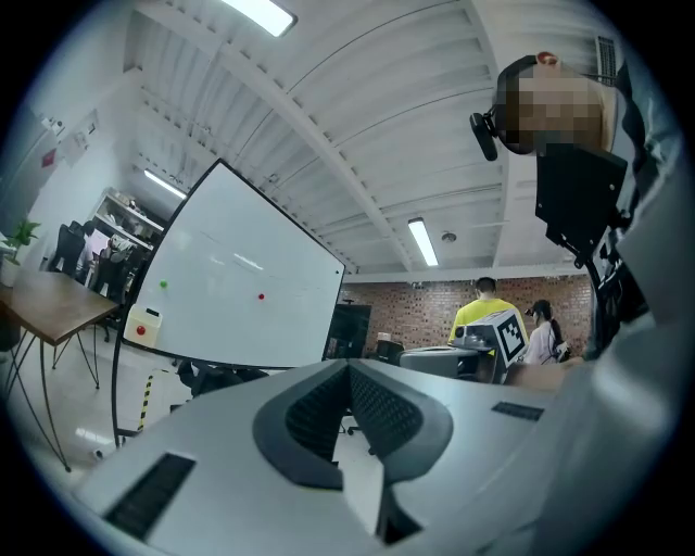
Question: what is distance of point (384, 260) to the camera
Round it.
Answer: 431 centimeters

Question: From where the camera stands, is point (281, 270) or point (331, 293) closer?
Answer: point (281, 270)

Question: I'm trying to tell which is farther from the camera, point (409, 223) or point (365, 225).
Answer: point (365, 225)

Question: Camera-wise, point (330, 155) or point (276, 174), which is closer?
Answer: point (330, 155)

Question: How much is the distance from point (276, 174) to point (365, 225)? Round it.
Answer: 185 centimeters

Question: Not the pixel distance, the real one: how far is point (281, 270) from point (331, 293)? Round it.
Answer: 55 centimeters

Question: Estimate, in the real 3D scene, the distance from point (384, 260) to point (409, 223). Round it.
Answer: 222 centimeters

